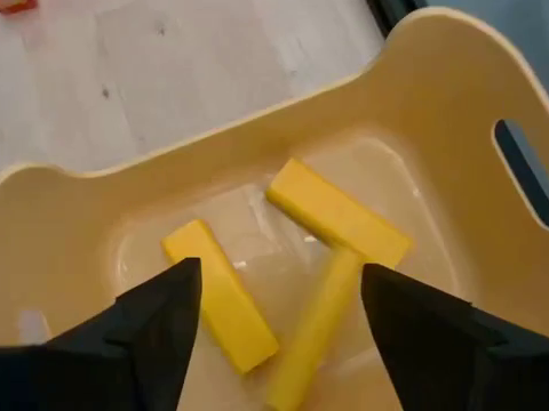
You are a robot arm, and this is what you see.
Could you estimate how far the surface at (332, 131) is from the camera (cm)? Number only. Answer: 19.9
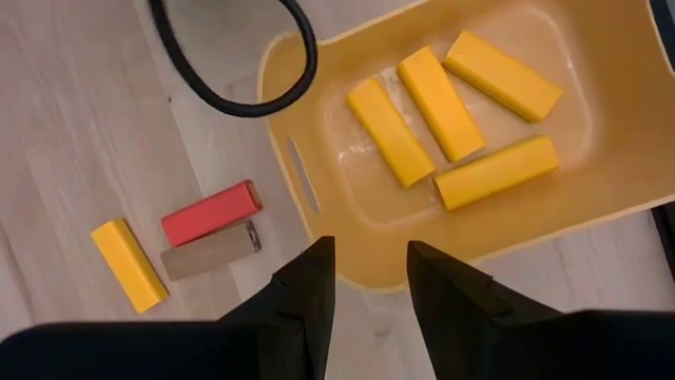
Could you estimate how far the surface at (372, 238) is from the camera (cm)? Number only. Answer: 23.9
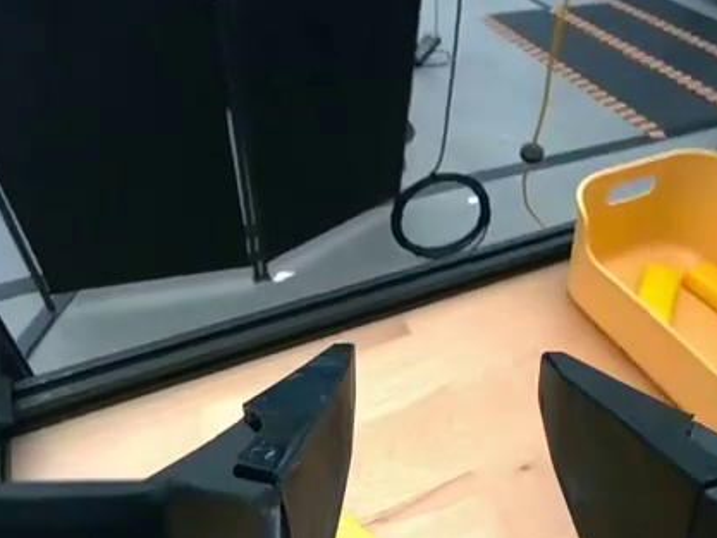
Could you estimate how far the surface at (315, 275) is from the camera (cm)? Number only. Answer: 162.1
